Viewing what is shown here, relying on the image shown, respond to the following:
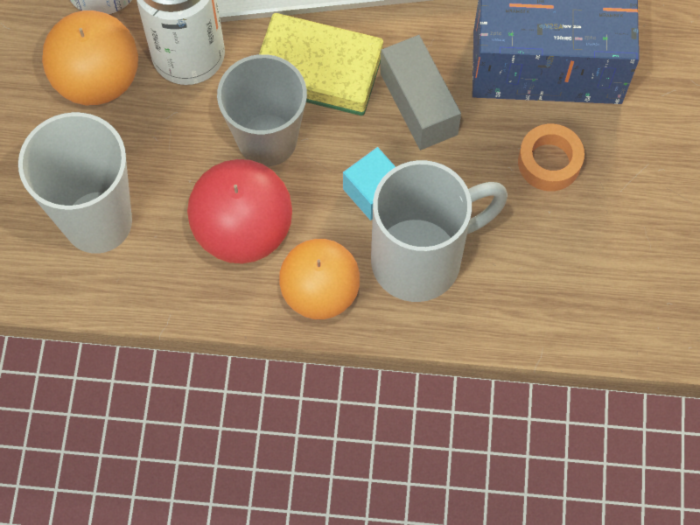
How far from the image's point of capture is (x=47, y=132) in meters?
1.032

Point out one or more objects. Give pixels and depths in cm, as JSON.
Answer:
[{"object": "cup", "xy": [79, 176], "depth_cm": 109.7}]

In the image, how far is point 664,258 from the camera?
3.635ft

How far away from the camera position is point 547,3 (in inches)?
43.47

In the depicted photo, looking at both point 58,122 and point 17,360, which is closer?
point 58,122

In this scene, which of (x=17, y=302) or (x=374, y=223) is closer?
(x=374, y=223)

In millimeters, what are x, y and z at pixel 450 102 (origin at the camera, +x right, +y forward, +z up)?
(78, 1112, 125)

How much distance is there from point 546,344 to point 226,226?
0.259 metres

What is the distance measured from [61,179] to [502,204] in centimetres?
33.6

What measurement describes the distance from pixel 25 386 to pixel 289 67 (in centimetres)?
99.5

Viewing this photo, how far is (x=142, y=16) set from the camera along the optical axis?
1.085 meters

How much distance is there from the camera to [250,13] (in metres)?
1.175

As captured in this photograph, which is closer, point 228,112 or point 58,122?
point 58,122

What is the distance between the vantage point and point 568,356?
1.079m

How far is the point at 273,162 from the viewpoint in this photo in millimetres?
1128

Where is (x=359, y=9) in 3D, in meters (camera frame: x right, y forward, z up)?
(0.008, 1.189, 0.212)

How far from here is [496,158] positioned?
1139 millimetres

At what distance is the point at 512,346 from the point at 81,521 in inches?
37.89
